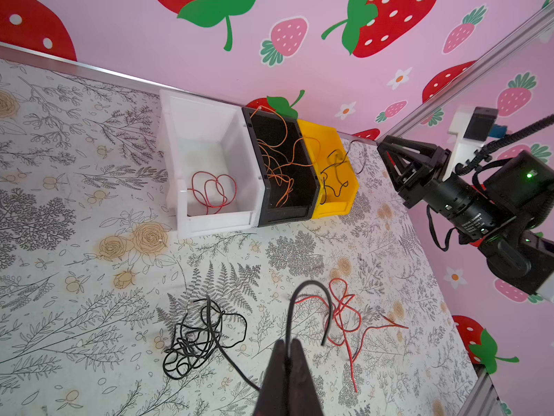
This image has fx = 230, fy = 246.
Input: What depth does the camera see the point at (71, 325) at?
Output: 24.7 cm.
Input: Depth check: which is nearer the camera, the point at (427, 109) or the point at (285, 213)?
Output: The point at (285, 213).
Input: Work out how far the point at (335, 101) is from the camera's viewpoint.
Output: 61.4 cm.
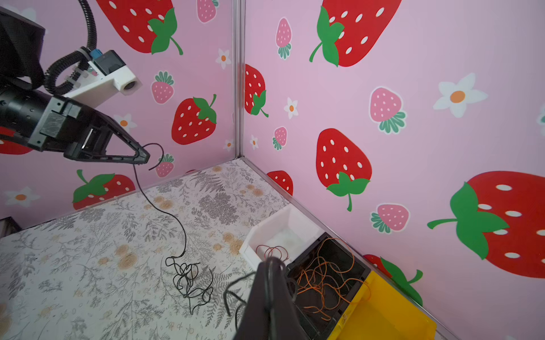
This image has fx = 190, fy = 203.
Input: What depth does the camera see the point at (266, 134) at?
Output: 75.5 cm.
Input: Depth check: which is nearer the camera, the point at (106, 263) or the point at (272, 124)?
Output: The point at (106, 263).
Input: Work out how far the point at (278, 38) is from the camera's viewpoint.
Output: 58.5 cm.
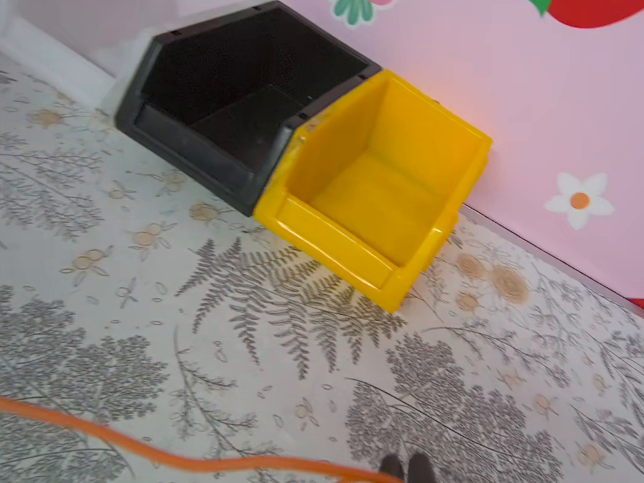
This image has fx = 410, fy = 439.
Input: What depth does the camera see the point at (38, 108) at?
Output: 37.3 cm.
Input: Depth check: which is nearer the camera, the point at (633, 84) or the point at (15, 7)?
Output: The point at (633, 84).
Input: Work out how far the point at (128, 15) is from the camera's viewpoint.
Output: 44.0 cm.
